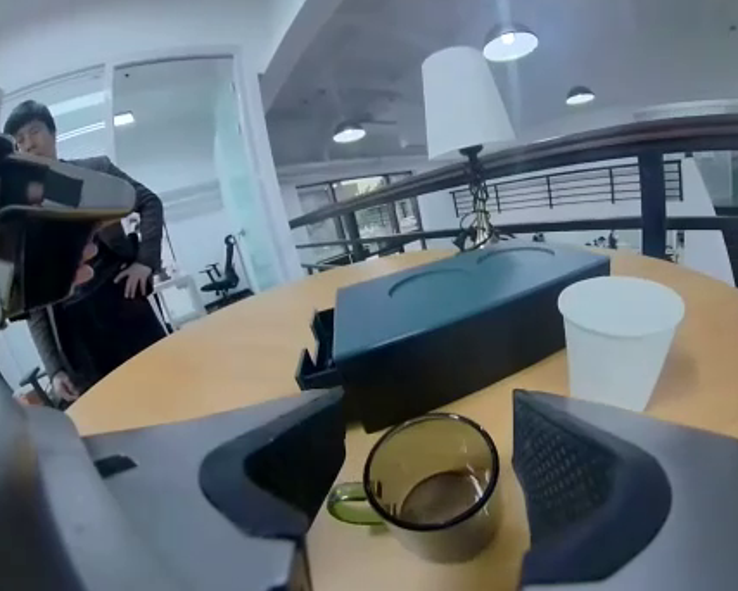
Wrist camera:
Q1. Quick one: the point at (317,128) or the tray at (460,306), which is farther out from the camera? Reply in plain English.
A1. The point at (317,128) is the more distant one.

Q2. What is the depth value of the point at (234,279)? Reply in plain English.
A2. 14 feet.

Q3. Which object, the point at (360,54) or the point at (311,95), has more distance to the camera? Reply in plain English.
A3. The point at (311,95), it's more distant.

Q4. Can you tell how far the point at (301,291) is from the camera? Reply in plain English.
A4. The camera is 2 feet from the point at (301,291).

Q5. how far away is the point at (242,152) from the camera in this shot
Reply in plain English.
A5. Close to 6 feet.

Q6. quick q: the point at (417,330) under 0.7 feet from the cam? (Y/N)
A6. Y.

